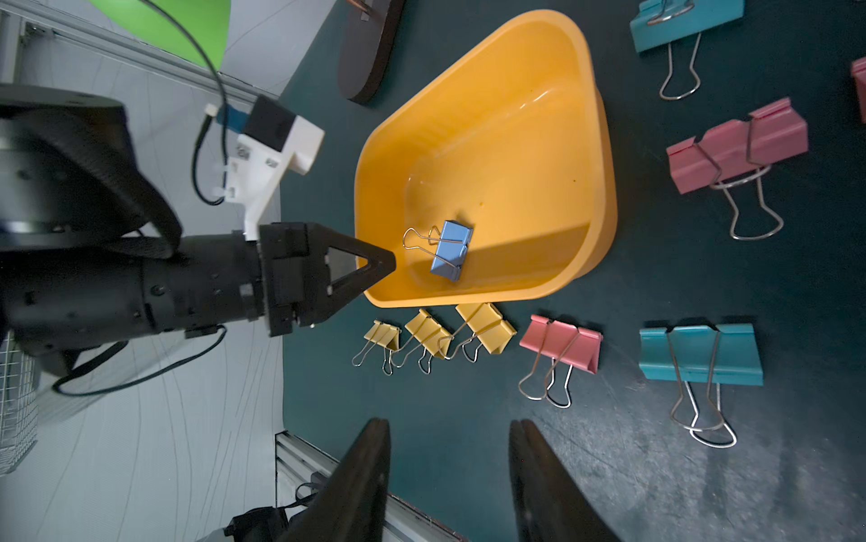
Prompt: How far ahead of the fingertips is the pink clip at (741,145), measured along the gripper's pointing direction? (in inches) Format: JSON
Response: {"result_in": 4.0}

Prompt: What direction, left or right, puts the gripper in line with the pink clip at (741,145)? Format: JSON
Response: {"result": "right"}

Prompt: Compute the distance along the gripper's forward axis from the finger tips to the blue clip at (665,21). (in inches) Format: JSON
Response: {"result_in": 6.3}

